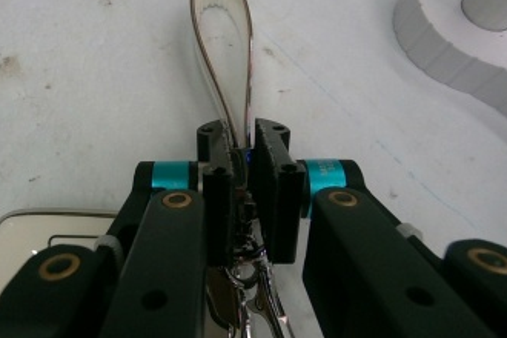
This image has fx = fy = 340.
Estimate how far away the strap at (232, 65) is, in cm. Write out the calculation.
Physical size ≈ 1.9 cm
Endpoints: (200, 65), (251, 65)
Size in pixels = 251 − 200 = 51 px
Depth = focal length × physical size / size in pixels = 340 × 1.9 / 51 = 12.7 cm
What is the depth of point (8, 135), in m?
0.11
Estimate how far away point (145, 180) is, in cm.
7.9
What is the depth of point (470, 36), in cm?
11.9
